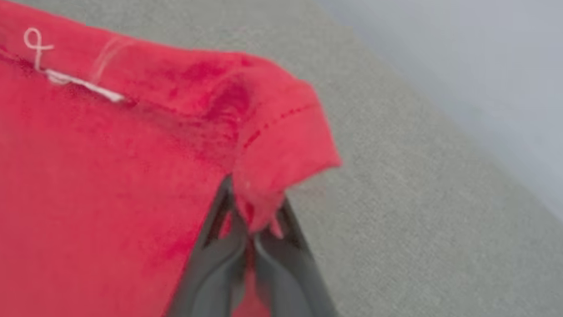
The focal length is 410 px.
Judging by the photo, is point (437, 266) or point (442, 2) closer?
point (437, 266)

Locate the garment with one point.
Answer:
(47, 182)

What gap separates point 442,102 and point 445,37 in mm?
92

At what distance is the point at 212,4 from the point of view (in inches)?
13.84

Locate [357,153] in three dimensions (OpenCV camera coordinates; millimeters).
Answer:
(61, -5, 343)

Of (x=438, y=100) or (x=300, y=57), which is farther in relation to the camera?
(x=438, y=100)

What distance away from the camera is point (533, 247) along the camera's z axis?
1.254 feet

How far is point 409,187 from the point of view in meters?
0.351

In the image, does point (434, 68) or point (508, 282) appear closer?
point (508, 282)

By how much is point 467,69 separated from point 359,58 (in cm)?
19.0

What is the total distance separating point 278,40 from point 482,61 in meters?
0.268

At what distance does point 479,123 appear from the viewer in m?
0.550

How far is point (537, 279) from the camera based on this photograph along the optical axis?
36.9cm

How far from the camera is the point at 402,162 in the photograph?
0.359 m

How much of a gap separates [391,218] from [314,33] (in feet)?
0.591

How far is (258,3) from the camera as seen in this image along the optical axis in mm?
373

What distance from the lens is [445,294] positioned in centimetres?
32.6

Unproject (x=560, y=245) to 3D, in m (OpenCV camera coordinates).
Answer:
(0.259, 0.082, 0.401)
